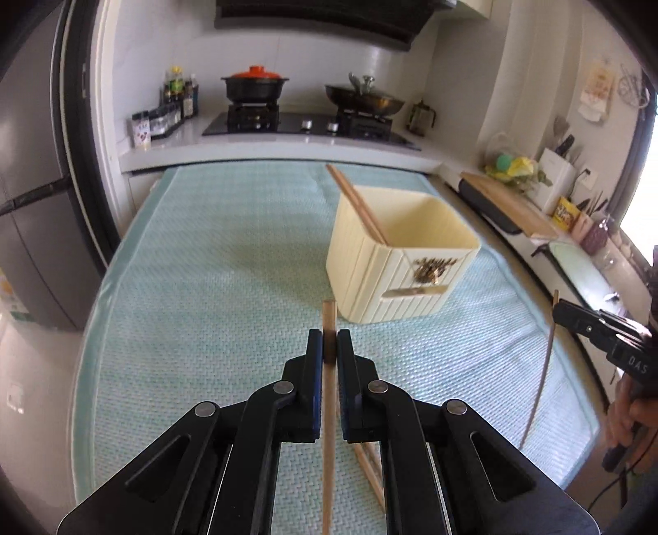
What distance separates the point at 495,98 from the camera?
0.667 m
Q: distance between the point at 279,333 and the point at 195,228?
0.255 m
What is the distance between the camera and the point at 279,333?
0.291 m
